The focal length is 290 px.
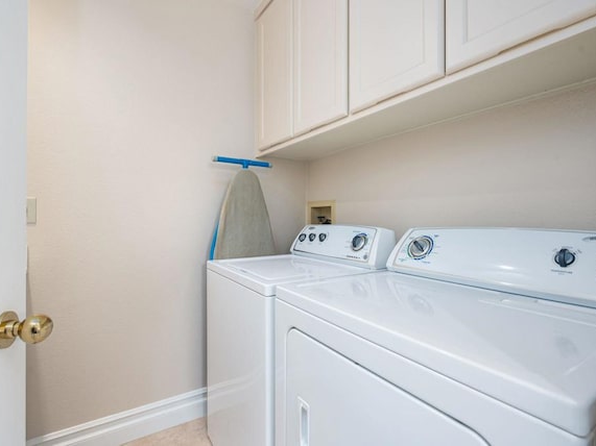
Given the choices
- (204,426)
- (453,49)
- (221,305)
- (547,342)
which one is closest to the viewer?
(547,342)

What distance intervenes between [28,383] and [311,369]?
1.42 meters

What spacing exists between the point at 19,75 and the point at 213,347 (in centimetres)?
127

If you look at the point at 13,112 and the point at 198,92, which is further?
the point at 198,92

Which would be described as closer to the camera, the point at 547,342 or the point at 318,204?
the point at 547,342

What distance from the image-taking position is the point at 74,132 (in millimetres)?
1388

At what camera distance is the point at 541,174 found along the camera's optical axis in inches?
40.5

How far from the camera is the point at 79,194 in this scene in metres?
1.40

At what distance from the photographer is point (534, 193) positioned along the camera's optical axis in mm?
1046

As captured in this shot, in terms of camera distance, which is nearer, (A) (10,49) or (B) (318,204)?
(A) (10,49)

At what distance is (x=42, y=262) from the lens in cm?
132

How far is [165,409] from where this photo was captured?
161cm

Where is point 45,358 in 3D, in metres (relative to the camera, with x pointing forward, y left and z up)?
(1.34, 1.18, -0.64)

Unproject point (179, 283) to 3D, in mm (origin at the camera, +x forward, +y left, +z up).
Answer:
(1662, 688, -352)

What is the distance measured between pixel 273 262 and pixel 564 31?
129 centimetres

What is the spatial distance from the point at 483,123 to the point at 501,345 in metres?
1.00

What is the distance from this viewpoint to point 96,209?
1.44 meters

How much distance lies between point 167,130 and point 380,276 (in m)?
1.37

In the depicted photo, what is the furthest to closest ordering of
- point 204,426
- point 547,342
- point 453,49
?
point 204,426 → point 453,49 → point 547,342

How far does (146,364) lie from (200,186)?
40.8 inches

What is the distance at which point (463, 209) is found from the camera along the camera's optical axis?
4.05ft

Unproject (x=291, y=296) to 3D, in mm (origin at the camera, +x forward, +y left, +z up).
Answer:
(844, 19, -214)

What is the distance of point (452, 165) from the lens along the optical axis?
1274mm
